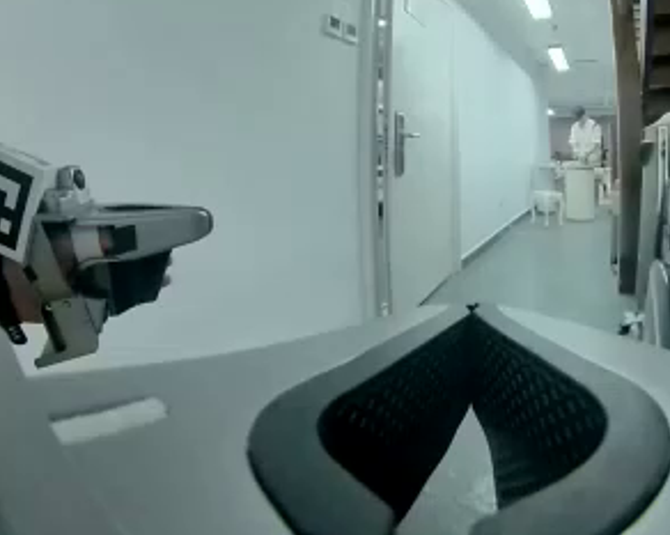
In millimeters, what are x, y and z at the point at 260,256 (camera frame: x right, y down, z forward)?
(-272, -37, 1378)

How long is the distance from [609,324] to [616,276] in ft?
2.521

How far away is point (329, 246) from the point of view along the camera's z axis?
1610mm

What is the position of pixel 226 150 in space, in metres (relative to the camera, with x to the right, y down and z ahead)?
(-0.383, -0.367, 1.189)

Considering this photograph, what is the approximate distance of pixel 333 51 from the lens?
4.516 ft

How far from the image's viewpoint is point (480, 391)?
0.110 metres

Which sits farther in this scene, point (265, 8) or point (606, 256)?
point (606, 256)

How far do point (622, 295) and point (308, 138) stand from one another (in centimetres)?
202.6

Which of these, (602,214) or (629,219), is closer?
(629,219)

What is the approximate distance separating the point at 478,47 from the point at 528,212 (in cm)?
217.4

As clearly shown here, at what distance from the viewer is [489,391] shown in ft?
0.342

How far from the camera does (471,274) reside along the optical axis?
2.569 meters

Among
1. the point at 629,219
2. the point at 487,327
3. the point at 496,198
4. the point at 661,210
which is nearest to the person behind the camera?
the point at 487,327

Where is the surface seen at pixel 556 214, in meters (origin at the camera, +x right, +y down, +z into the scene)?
(2.460, -0.469, 3.407)

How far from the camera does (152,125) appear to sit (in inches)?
39.77

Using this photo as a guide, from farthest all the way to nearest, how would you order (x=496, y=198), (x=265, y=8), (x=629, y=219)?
(x=496, y=198)
(x=629, y=219)
(x=265, y=8)

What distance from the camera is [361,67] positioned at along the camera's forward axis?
1.516 metres

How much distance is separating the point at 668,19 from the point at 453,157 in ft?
5.420

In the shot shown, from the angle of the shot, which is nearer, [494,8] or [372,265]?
[372,265]

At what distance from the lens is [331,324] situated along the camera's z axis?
1700 mm

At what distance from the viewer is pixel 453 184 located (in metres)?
2.317

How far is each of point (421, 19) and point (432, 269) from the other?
5.206 feet

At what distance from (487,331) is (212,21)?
1300 mm
